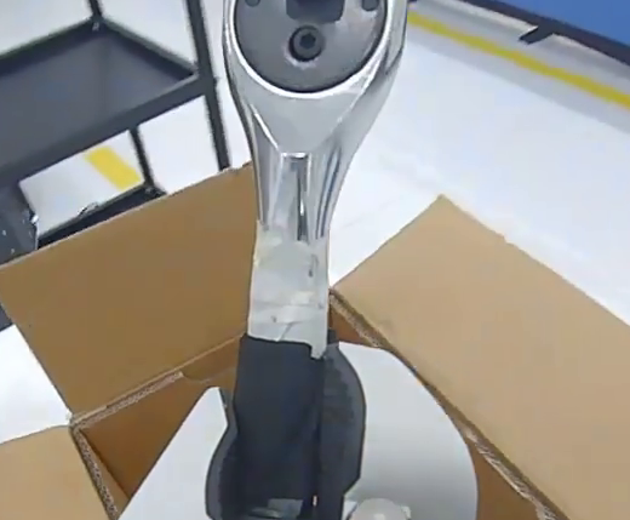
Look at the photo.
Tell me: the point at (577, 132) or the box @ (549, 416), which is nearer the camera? the box @ (549, 416)
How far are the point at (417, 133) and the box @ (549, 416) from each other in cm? about 185 centimetres
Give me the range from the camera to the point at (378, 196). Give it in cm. about 187 centimetres
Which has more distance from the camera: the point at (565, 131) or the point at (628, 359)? the point at (565, 131)
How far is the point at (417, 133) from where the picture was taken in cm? about 212 centimetres
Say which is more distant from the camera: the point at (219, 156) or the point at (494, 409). the point at (219, 156)
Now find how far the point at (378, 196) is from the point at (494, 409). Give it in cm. about 152 centimetres
